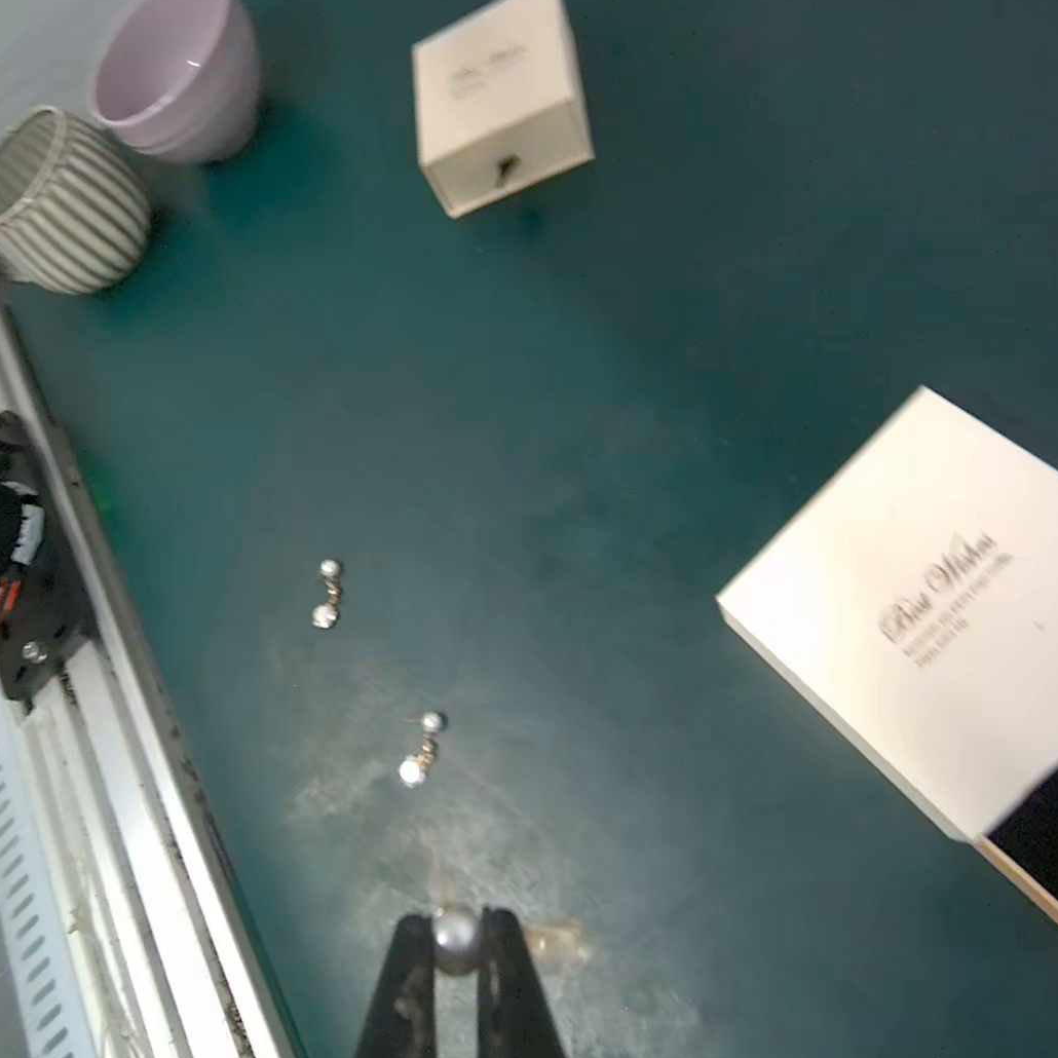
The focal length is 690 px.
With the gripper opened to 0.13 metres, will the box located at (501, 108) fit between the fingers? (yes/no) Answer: yes
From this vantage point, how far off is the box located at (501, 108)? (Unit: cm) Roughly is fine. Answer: 34
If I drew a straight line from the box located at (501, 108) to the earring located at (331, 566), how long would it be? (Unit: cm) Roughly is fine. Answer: 23
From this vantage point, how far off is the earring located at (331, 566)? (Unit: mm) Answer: 343
